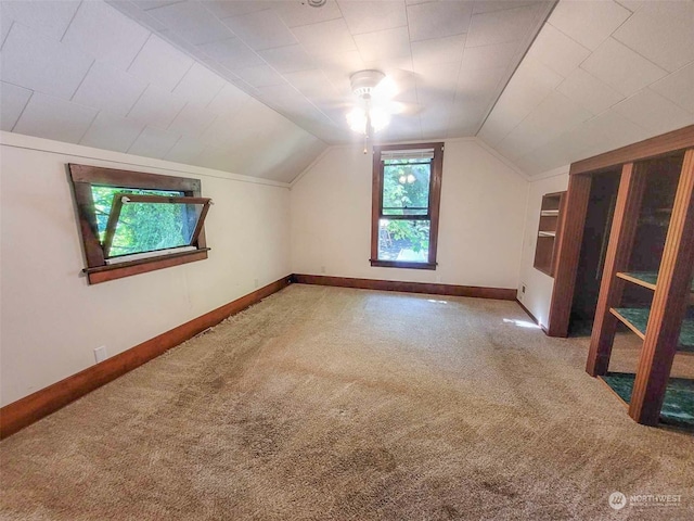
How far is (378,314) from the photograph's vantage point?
3734mm

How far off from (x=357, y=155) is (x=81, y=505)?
4545 millimetres

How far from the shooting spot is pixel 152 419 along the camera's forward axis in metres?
1.86

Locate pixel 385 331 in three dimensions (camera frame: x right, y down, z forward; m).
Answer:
(0.44, 0.81, 3.21)

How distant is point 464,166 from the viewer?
4.19 metres

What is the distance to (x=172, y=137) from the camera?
247 centimetres

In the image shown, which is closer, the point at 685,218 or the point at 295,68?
the point at 685,218

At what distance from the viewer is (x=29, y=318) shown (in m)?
1.82

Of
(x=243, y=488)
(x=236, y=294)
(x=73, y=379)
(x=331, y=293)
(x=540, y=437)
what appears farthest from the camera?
(x=331, y=293)

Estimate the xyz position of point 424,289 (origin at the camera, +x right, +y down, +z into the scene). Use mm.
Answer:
(1280, 474, 4629)

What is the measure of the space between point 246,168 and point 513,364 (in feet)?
12.3

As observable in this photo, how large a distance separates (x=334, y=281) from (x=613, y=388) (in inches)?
147

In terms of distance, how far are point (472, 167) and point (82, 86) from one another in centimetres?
426

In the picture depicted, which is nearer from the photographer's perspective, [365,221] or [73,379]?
[73,379]

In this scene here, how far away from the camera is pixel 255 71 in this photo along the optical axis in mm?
2109

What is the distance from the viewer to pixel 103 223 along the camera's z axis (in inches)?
87.0

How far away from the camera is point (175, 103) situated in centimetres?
216

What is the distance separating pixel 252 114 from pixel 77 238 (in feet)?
5.96

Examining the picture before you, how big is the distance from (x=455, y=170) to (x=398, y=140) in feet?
3.22

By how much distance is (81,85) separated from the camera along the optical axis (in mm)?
1683

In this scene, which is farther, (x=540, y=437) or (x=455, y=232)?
(x=455, y=232)

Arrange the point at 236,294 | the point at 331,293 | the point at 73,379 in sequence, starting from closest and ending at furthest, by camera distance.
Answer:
the point at 73,379, the point at 236,294, the point at 331,293

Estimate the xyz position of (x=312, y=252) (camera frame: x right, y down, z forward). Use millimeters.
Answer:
(-622, -148, 5109)
